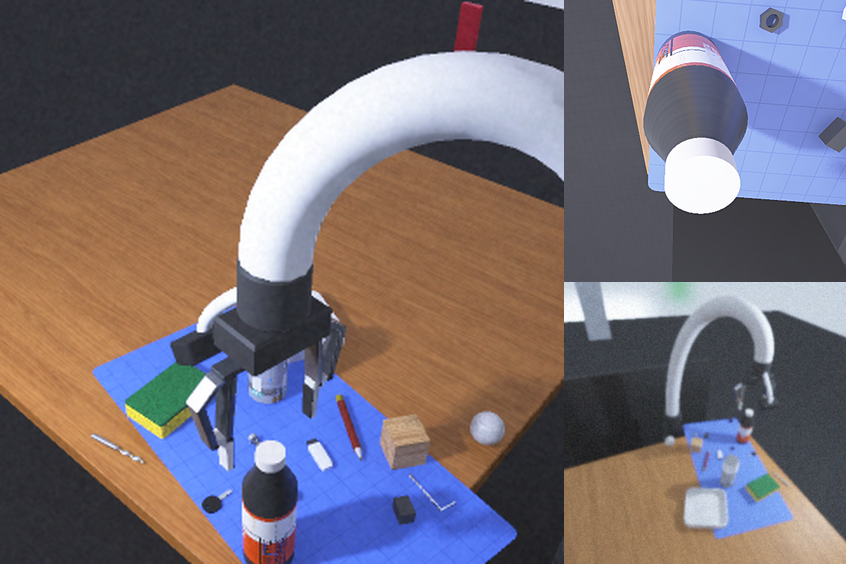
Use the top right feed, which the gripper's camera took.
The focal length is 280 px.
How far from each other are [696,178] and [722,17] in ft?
0.568

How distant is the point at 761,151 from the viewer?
1.018 feet

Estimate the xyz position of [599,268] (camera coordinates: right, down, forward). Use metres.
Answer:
(-0.598, 0.722, 1.489)

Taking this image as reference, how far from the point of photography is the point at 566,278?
59.92 inches

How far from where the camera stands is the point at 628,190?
47.46 inches

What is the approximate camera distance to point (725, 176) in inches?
4.29

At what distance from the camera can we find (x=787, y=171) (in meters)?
0.327

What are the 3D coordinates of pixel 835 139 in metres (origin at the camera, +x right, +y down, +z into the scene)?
(0.124, -0.001, 0.289)

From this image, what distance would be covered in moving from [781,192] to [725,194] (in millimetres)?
247

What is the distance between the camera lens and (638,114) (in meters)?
0.275

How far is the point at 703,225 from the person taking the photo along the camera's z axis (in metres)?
0.686

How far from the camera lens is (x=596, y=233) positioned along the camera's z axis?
1.337 metres

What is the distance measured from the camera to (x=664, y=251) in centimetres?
144.3

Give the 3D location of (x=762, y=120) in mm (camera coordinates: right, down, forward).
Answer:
(56, -21, 290)
